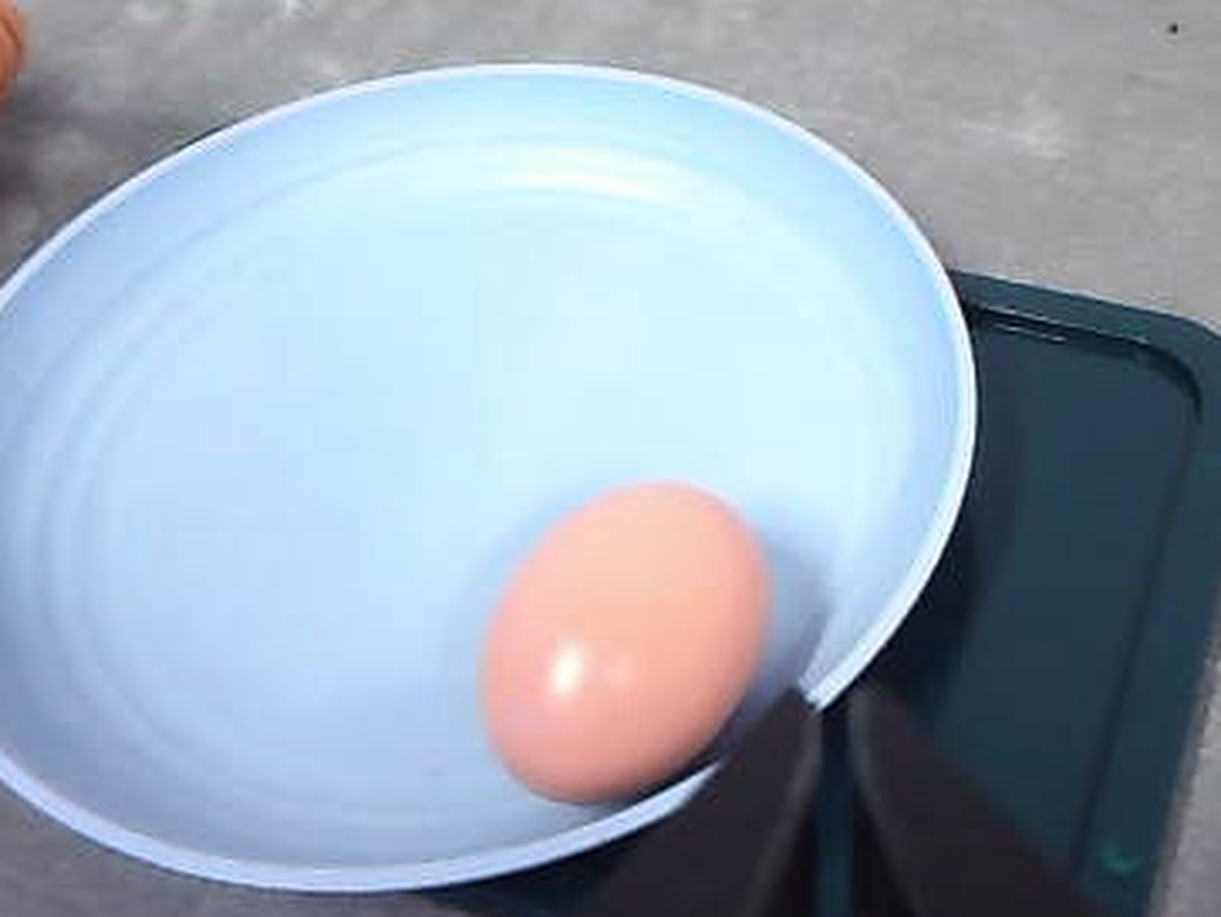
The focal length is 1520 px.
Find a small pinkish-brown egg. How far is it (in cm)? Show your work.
Position in the image: (622, 642)
Edges: (549, 792), (700, 491)
Apparent size = √((700 - 549)² + (792 - 491)²) = 337 px
Actual size ≈ 5.5 cm
Distance = focal length · actual size / apparent size = 1520 · 5.5 / 337 = 24.8 cm
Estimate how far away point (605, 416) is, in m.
0.318
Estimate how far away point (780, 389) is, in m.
0.317
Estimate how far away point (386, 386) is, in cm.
32.4
